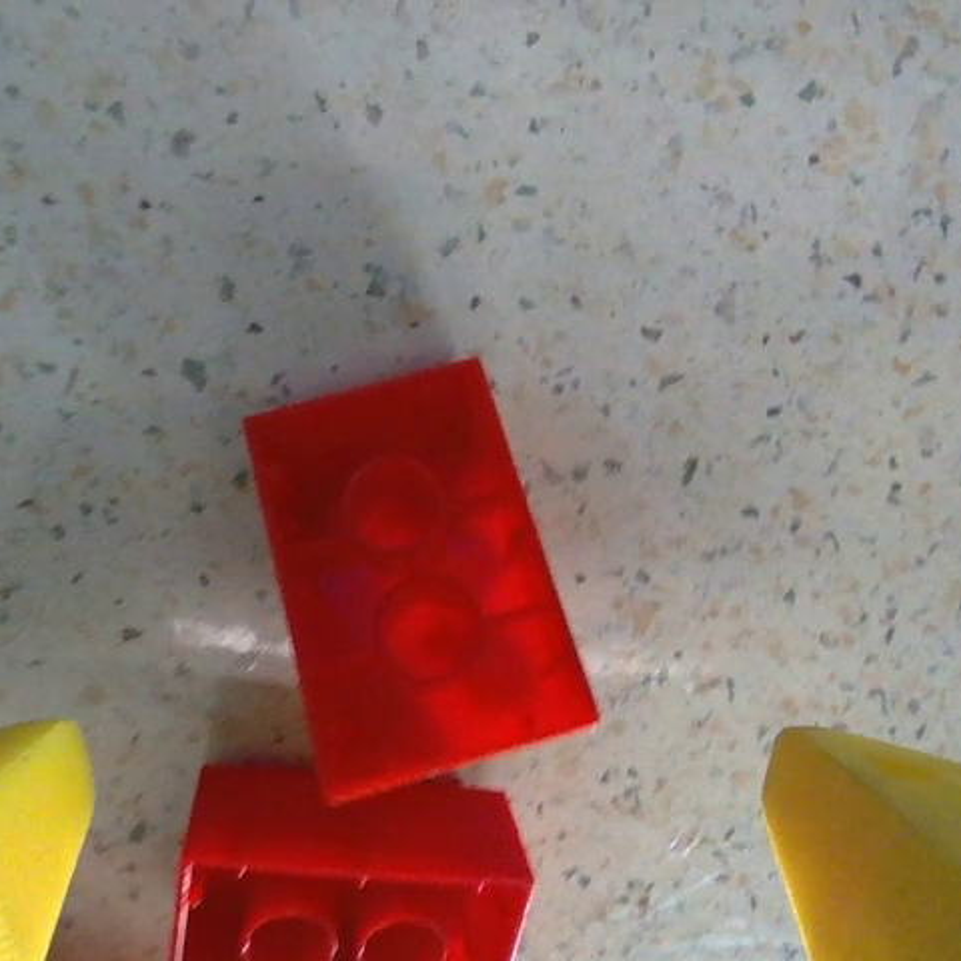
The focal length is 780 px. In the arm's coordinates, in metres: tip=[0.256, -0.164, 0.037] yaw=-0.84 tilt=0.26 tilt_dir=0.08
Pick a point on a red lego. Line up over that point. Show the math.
Red lego: at (435, 645)
Going straight down, the gripper lands at: (422, 754)
Gap right in the picture ≈ 0.001 m
Gap up in the picture ≈ 0.014 m
Picture right, in the arm's axes = (cos(yaw), sin(yaw)) = (cos(-0.84), sin(-0.84)) = (0.667, -0.745)
Picture up, in the arm's axes = (-sin(yaw), cos(yaw)) = (0.745, 0.667)
Move = gap right · picture right + gap up · picture up = 0.001 · (0.667, -0.745) + 0.014 · (0.745, 0.667) = (0.011, 0.009) m
Target = tip + move = (0.256, -0.164) + (0.011, 0.009) = (0.267, -0.155) m
Length of the move = √(0.011² + 0.009²) = 0.014 m
Lined up before moving (within 0.02 m)? 0.014 < 0.02, so yes
